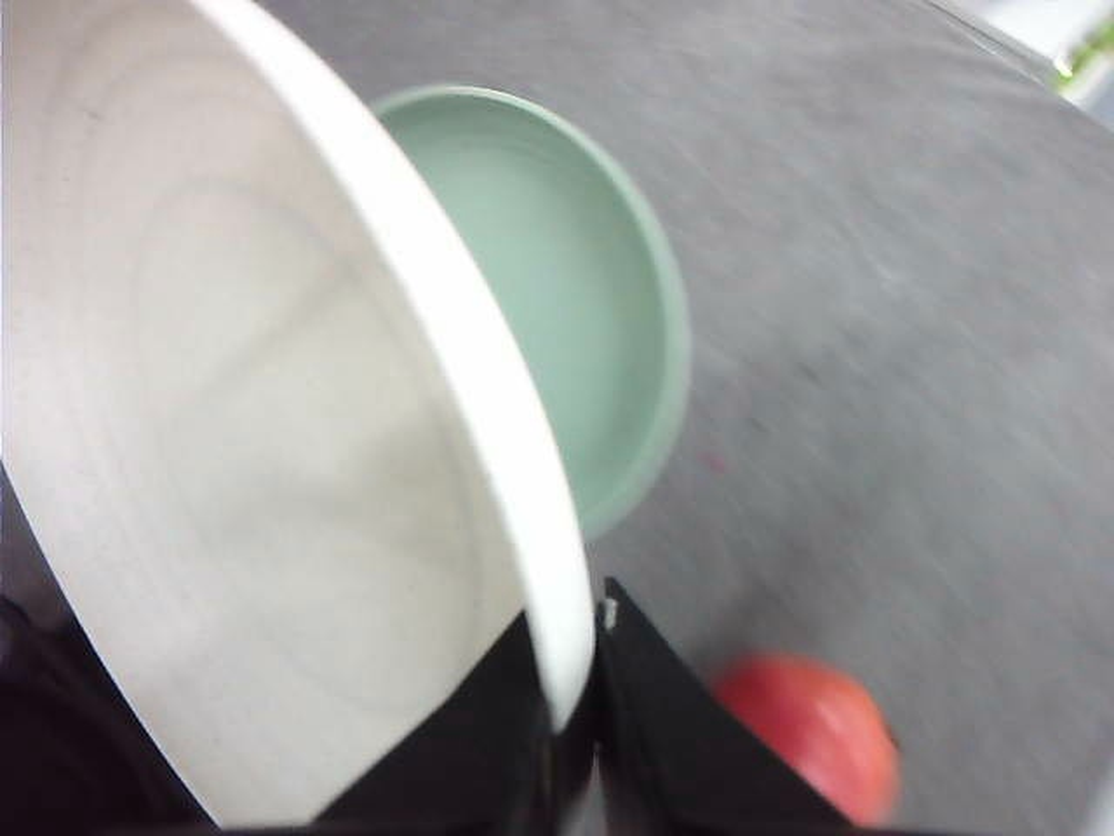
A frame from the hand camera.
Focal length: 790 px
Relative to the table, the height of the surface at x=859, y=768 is 7.1 centimeters.
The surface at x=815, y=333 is 0.0 centimeters above the table.
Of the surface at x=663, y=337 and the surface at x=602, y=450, the surface at x=602, y=450 is lower.
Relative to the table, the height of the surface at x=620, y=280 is 14.0 centimeters.
